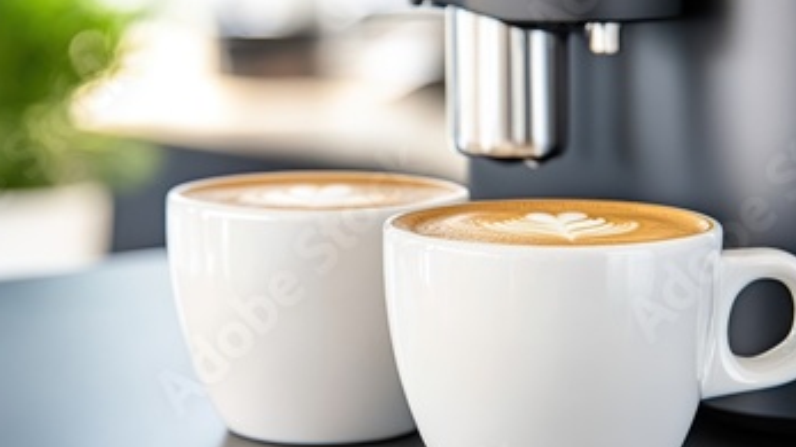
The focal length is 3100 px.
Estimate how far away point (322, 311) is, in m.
0.870
